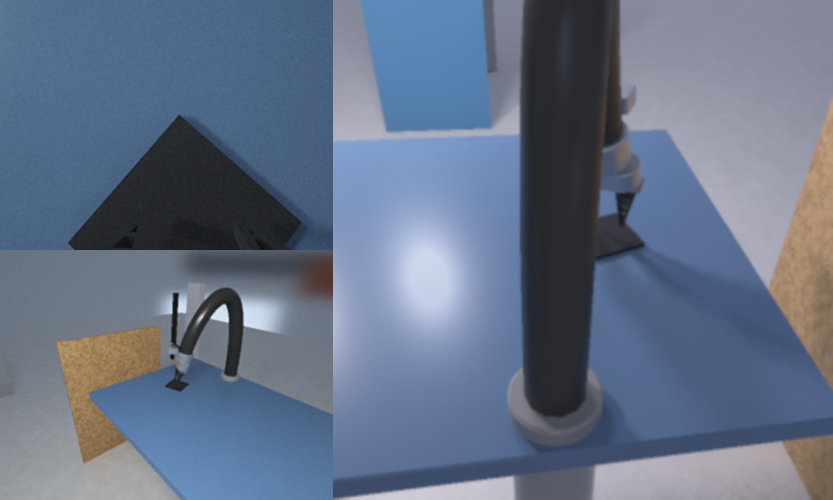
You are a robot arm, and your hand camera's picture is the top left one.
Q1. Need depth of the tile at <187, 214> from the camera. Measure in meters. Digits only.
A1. 0.160

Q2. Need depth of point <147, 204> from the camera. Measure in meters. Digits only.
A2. 0.159

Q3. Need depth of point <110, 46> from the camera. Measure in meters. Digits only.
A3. 0.170

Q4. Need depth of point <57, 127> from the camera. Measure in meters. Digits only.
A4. 0.165

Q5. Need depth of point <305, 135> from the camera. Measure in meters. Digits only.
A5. 0.174

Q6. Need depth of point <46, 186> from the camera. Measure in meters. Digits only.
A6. 0.162

